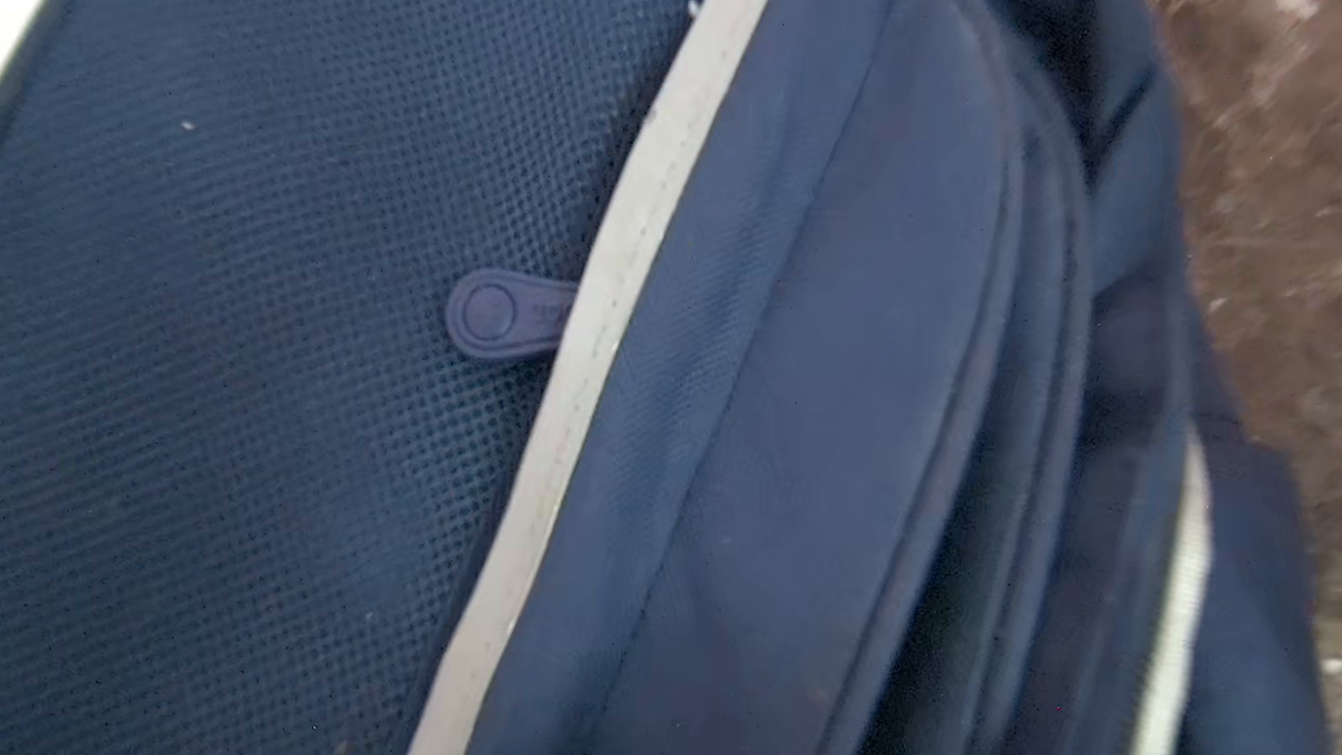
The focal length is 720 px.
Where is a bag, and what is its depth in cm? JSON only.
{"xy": [177, 571], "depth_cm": 10.3}
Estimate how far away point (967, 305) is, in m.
0.103
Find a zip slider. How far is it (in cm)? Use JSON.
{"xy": [504, 309], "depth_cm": 10.7}
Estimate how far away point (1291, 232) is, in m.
0.177
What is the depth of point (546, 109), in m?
0.113
